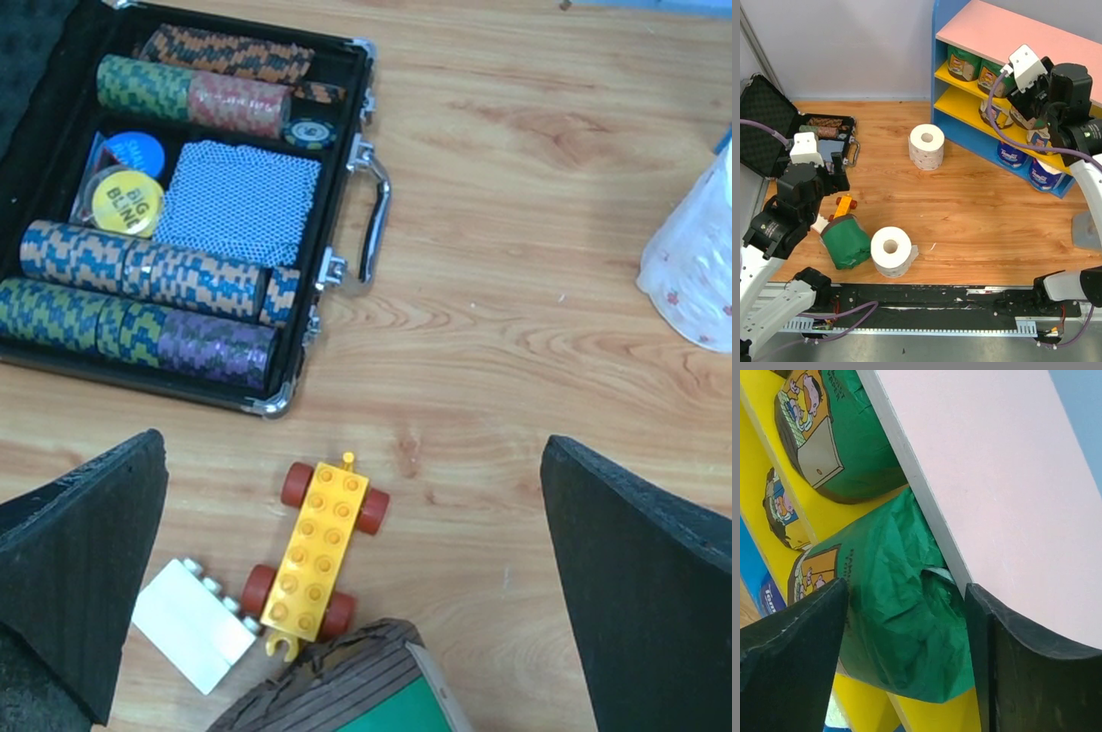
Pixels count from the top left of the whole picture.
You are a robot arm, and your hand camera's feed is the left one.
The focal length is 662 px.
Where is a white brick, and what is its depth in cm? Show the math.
Location: (189, 625)
Opposite edges: (162, 653), (221, 595)
Size in the image = sqrt((221 - 162)**2 + (653 - 595)**2) = 83 px
True size ~ 4.2 cm
Distance from the camera = focal length * true size / size in the image = 662 * 4.2 / 83 = 33.5 cm
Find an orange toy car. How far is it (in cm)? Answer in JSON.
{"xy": [319, 549], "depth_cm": 37.3}
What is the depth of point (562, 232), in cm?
48.7
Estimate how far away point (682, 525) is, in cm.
9.5
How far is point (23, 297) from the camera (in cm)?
39.9
